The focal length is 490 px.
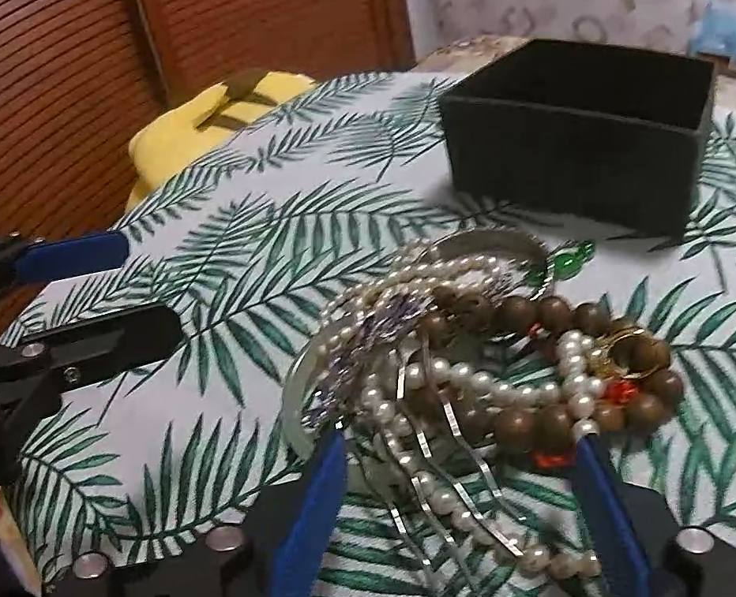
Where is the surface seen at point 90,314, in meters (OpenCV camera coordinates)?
(-0.185, 0.008, 0.284)

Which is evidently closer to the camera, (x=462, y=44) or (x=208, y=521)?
(x=208, y=521)

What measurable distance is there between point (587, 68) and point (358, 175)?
167 mm

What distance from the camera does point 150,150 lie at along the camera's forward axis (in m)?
0.62

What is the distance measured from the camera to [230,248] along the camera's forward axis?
0.29 m

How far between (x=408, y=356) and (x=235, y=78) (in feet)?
2.39

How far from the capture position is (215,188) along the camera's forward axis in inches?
14.27

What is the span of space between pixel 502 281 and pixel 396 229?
7.3 centimetres

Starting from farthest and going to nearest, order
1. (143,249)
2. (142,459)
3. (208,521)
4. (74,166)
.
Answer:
(74,166)
(143,249)
(142,459)
(208,521)

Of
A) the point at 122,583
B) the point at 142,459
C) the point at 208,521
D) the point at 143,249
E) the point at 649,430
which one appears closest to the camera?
the point at 122,583

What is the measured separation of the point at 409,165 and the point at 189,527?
0.787 feet

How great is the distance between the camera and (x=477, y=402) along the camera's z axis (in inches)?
5.61

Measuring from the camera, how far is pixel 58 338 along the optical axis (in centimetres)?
12.1

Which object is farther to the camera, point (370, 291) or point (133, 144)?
point (133, 144)

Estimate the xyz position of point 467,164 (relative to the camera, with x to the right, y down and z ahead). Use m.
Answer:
(0.050, -0.070, 0.243)

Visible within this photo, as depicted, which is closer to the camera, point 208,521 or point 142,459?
point 208,521

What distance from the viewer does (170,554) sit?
14.7 centimetres

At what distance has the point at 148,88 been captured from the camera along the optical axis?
84.5 cm

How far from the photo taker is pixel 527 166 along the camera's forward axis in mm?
218

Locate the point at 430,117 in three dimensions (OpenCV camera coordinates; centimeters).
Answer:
(4.4, -13.9, 35.3)

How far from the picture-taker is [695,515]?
0.11m

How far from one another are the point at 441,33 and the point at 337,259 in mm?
2337

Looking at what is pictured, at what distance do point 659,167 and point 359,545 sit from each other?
0.18 metres
